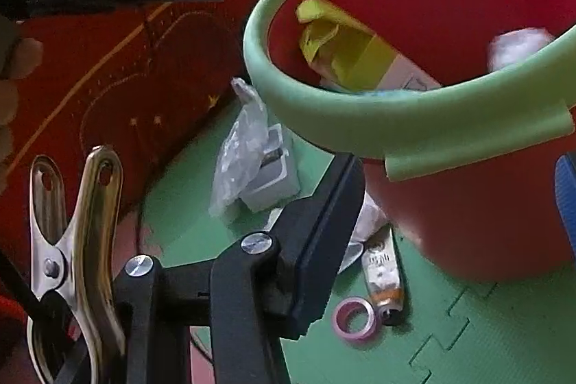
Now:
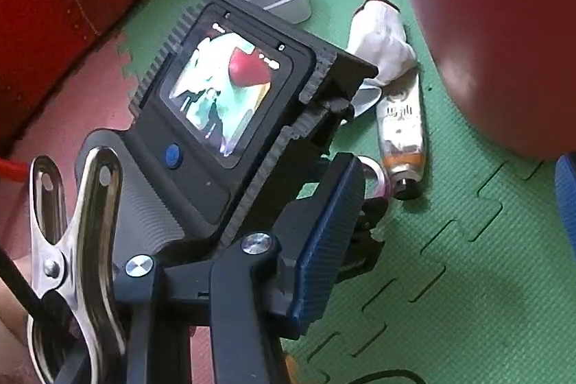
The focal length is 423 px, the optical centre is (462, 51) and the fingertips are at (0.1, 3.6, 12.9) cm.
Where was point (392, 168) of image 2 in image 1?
[378, 303]
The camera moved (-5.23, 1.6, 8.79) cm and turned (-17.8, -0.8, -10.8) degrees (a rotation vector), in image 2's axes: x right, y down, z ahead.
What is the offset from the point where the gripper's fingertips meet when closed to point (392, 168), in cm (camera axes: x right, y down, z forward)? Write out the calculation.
Match in image 1: (378, 303)
Lens distortion: too large to triangulate
Depth ≈ 29.2 cm
Right of the camera ≈ -5.1 cm
Down from the camera ≈ 8.4 cm
Offset = (right, down, depth) - fingertips = (-5.1, 8.4, 29.2) - (0.1, 3.6, 12.9) = (-5.2, 4.8, 16.3) cm
Between the fingers? no
